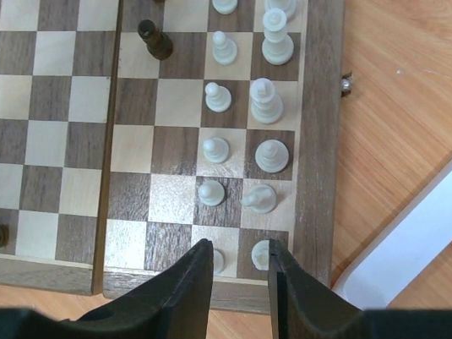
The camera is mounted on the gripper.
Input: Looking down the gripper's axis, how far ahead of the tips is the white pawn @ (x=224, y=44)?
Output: Roughly 12.3 centimetres.
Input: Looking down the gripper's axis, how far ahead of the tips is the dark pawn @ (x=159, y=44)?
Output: Roughly 13.4 centimetres.
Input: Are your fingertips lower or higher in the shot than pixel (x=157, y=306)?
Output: In the shot, the fingertips appear higher than pixel (x=157, y=306).
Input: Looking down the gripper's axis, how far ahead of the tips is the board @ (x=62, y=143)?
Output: Roughly 10.3 centimetres.
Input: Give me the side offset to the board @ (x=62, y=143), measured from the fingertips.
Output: 12.3 centimetres left, more or less.
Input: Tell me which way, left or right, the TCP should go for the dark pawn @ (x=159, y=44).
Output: Hmm, left.
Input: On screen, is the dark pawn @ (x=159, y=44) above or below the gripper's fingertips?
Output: The dark pawn @ (x=159, y=44) appears above the gripper's fingertips in the photo.
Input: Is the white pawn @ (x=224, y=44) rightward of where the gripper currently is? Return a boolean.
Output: False
